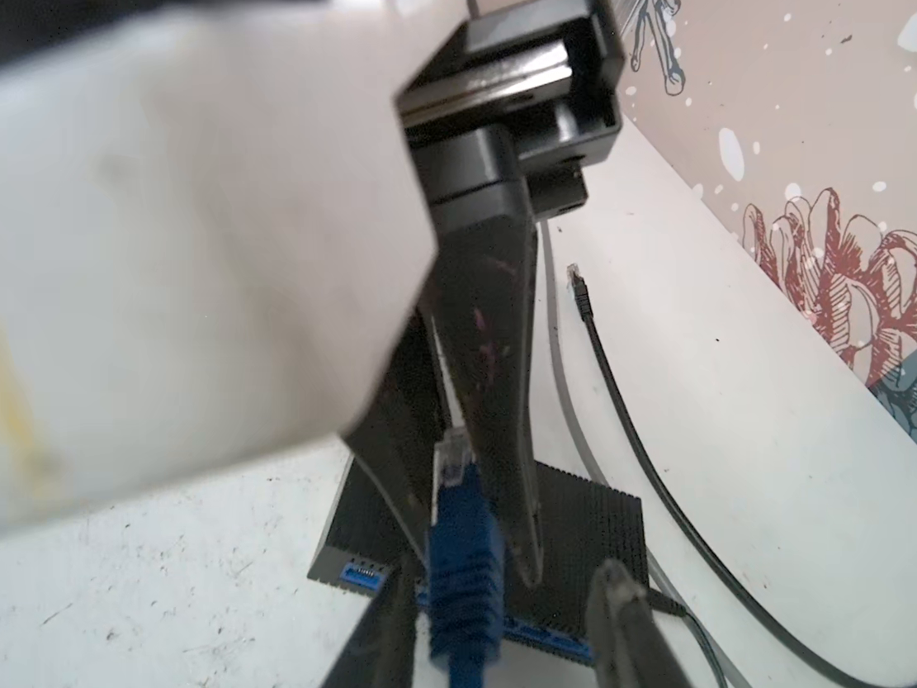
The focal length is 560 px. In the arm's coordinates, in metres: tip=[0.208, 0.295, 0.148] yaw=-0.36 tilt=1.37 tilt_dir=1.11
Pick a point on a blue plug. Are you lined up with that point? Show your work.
Blue plug: at (460, 557)
Spot straight below the gripper: below the picture
Gap right in the picture: about -0.005 m
Gap up in the picture: about 0.007 m
Picture right, in the arm's axes = (cos(yaw), sin(yaw)) = (cos(-0.36), sin(-0.36)) = (0.936, -0.352)
Picture up, in the arm's axes = (-sin(yaw), cos(yaw)) = (0.352, 0.936)
Move = gap right * picture right + gap up * picture up = -0.005 * (0.936, -0.352) + 0.007 * (0.352, 0.936) = (-0.002, 0.008) m
Target = tip + move = (0.208, 0.295) + (-0.002, 0.008) = (0.206, 0.303) m
Length of the move = sqrt((-0.002)^2 + 0.008^2) = 0.008 m
Lined up (within 0.02 m)? 0.008 < 0.02, so yes
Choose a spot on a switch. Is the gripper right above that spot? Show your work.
Switch: at (582, 522)
Spot straight below the gripper: below the picture
Gap right in the picture: about 0.097 m
Gap up in the picture: about 0.086 m
Picture right, in the arm's axes = (cos(yaw), sin(yaw)) = (cos(-0.36), sin(-0.36)) = (0.936, -0.352)
Picture up, in the arm's axes = (-sin(yaw), cos(yaw)) = (0.352, 0.936)
Move = gap right * picture right + gap up * picture up = 0.097 * (0.936, -0.352) + 0.086 * (0.352, 0.936) = (0.121, 0.046) m
Target = tip + move = (0.208, 0.295) + (0.121, 0.046) = (0.329, 0.341) m
Length of the move = sqrt(0.121^2 + 0.046^2) = 0.129 m
Lined up (within 0.02 m)? 0.129 >= 0.02, so no
